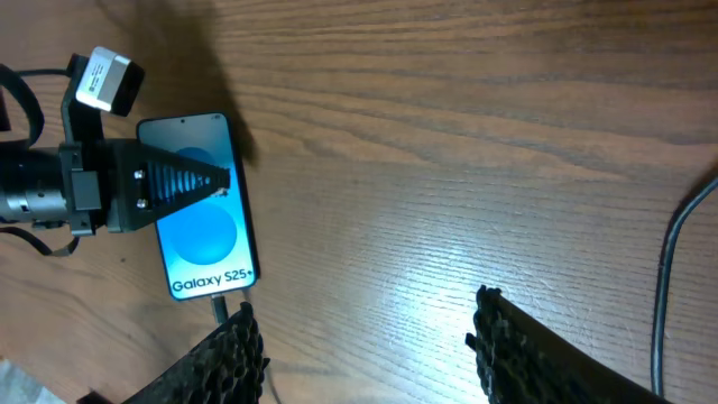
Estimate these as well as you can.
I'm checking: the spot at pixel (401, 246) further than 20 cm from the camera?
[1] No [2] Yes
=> 2
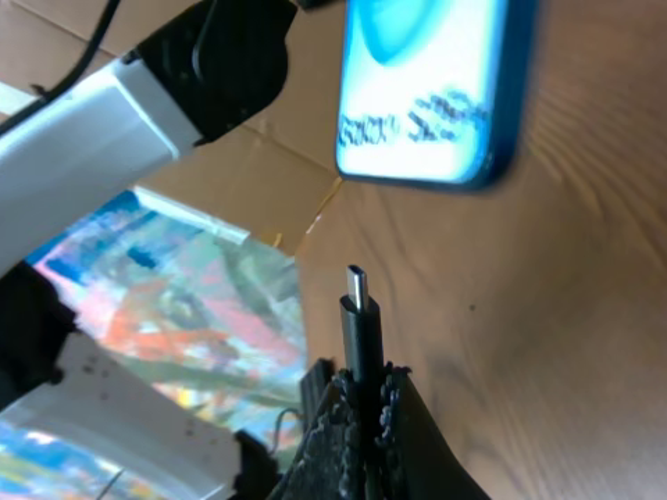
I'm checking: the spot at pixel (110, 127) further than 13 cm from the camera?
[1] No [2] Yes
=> 2
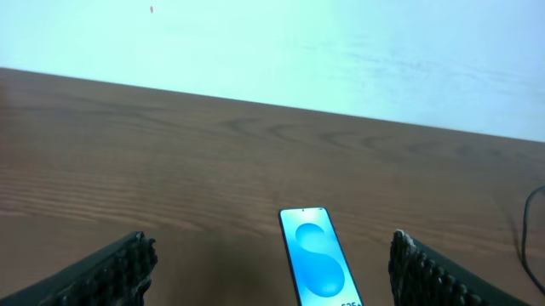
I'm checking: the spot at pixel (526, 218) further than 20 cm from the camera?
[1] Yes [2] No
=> 1
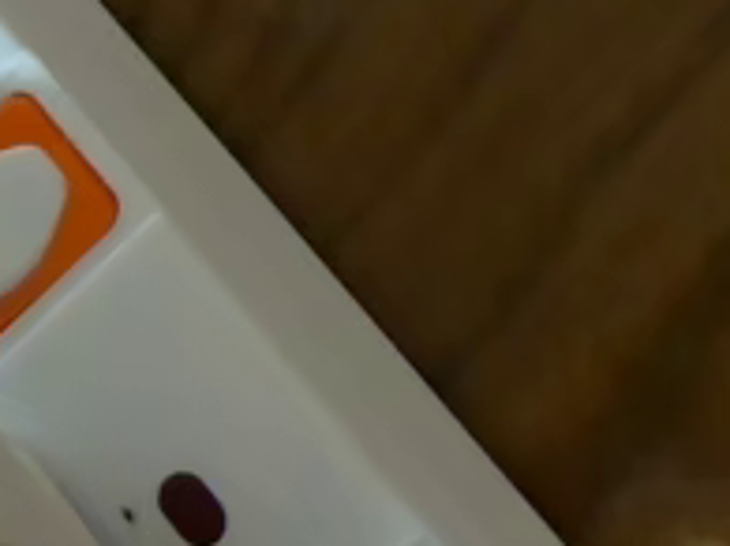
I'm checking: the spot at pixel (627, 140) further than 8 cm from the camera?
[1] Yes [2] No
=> 1
